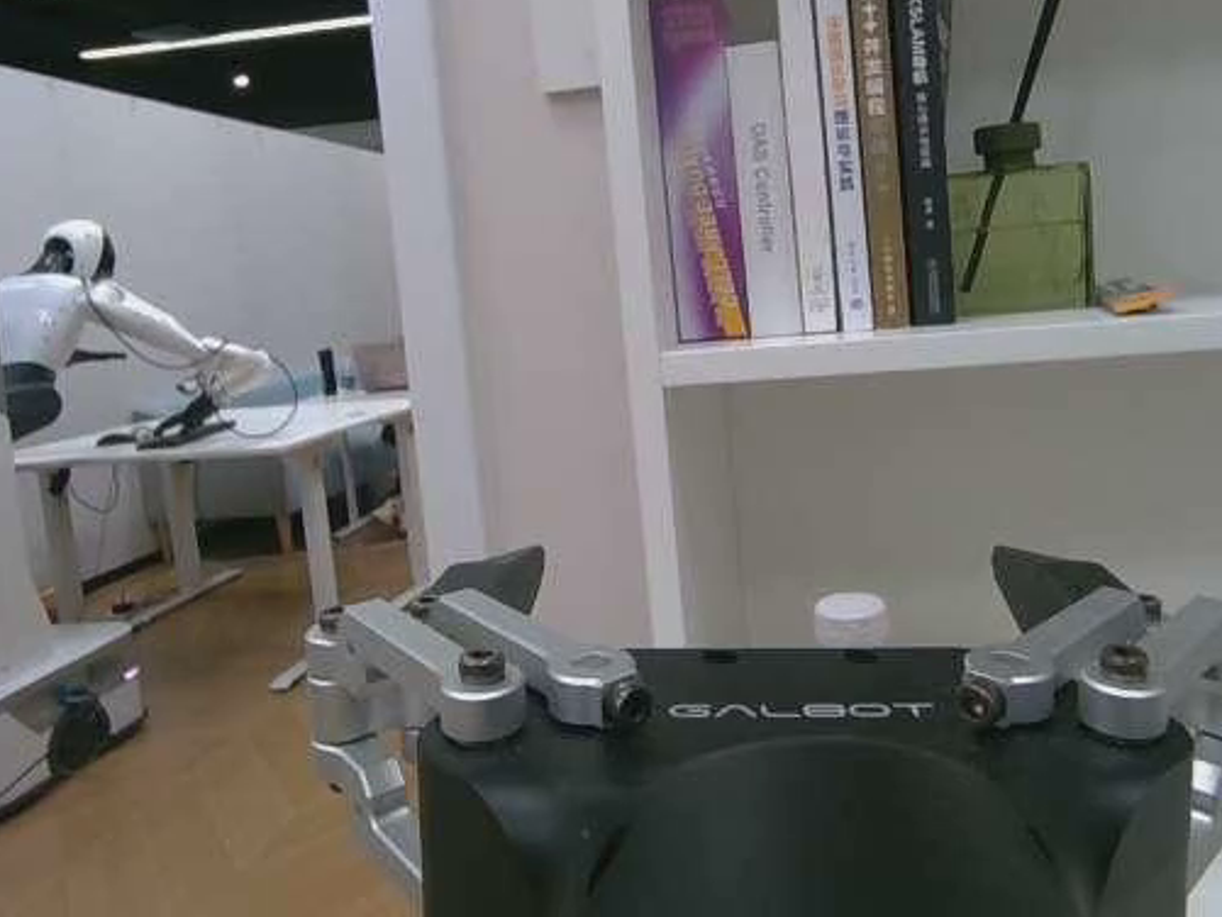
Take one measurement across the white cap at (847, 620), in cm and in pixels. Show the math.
Physical size ≈ 3.7 cm
Opposite edges: (815, 620), (886, 620)
Size in pixels = 886 - 815 = 71 px
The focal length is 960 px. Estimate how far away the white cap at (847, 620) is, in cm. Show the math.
Distance from the camera = focal length · physical size / size in pixels = 960 · 3.7 / 71 = 50.0 cm
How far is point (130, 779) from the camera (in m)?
2.379
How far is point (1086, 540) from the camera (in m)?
0.729
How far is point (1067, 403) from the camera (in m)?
0.722
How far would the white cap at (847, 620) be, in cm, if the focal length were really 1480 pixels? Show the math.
Distance from the camera = focal length · physical size / size in pixels = 1480 · 3.7 / 71 = 77.1 cm
